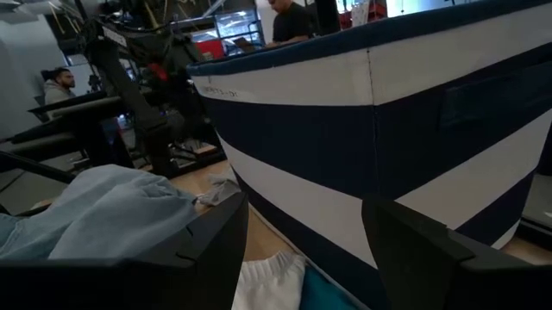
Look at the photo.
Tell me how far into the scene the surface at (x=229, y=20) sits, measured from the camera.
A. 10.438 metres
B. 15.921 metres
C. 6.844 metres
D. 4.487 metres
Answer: D
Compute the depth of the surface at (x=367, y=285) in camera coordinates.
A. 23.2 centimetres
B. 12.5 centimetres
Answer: A
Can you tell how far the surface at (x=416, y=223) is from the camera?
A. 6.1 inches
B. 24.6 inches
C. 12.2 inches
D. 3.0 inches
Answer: D
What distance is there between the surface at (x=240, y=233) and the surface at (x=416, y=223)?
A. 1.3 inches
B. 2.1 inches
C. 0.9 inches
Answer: B
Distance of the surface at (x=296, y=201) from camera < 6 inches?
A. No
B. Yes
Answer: A
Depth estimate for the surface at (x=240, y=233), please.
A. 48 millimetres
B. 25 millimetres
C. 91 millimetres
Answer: C
